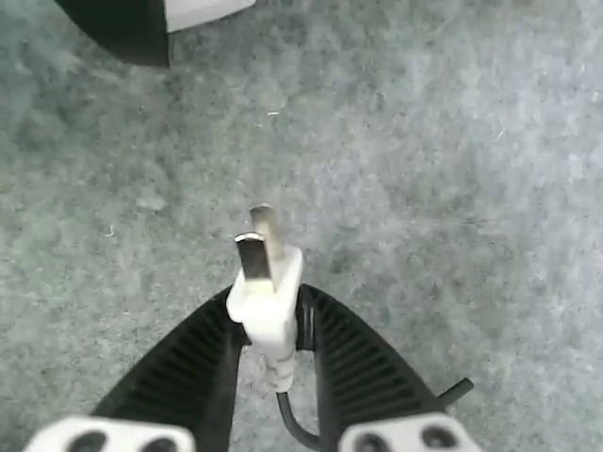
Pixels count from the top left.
<question>How far does point (516, 187) lie from the point of view of this shot, in cm? Round it. Don't use digits.</question>
<answer>eighteen centimetres</answer>
<question>how about point (571, 172), is it farther than 9 centimetres from the camera
Return a boolean.</question>
<answer>true</answer>
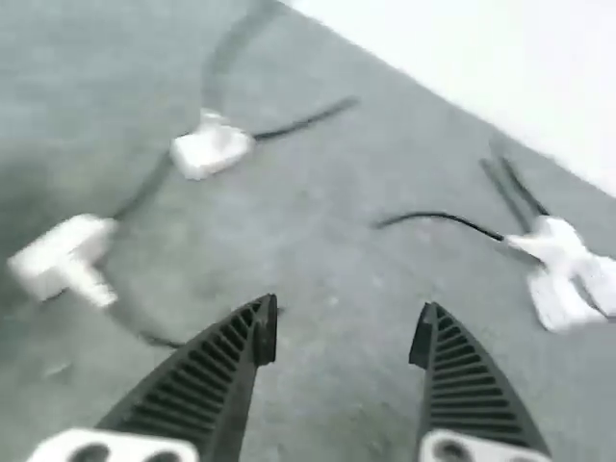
<question>How far does point (282, 38) lie from the point of view of this shot, in cm? Round it. Don't use digits.</question>
<answer>forty-five centimetres</answer>
<question>how about point (31, 141), is it farther than 51 centimetres from the camera
Return a boolean.</question>
<answer>false</answer>
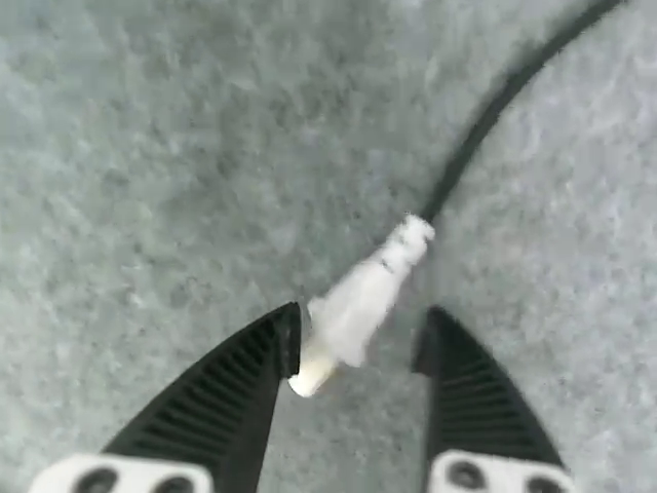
<question>How far does point (535, 62) lie from the point of view of this shot, in cm? Round it. Don't use digits.</question>
<answer>eleven centimetres</answer>
<question>how about point (463, 193), is it farther than 8 centimetres from the camera
Return a boolean.</question>
<answer>true</answer>
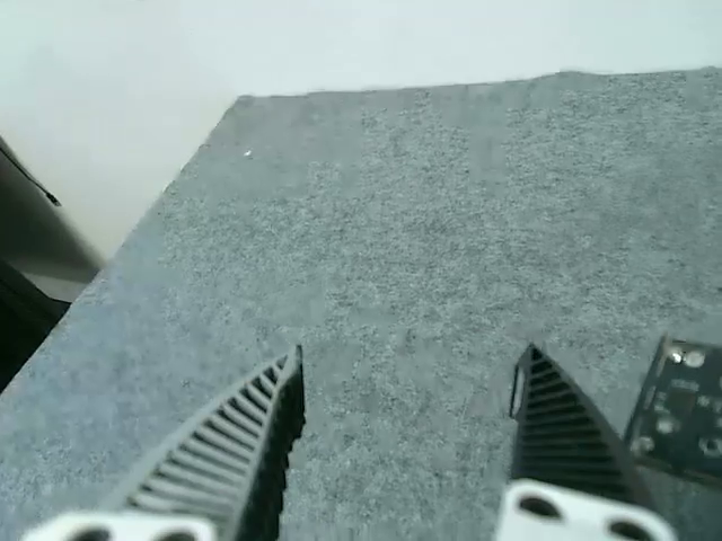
<question>How far does point (426, 166) lie from the point of view of this shot, in cm? Round it. Don't use digits.</question>
<answer>forty-three centimetres</answer>
<question>how about point (223, 166), is it farther than 30 centimetres from the camera
Return a boolean.</question>
<answer>true</answer>
